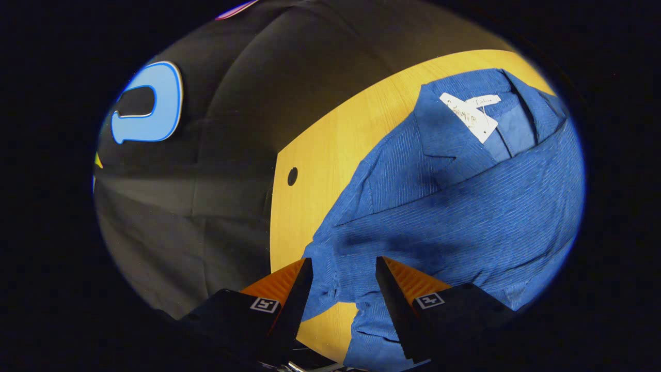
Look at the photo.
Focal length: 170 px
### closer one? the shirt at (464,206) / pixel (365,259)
shirt at (464,206)

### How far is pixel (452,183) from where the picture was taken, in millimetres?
148

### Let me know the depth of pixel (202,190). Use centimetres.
56.1

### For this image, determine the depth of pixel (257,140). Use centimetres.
42.1

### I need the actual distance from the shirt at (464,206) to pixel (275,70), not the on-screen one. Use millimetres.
360

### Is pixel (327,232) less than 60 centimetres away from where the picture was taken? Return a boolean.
true

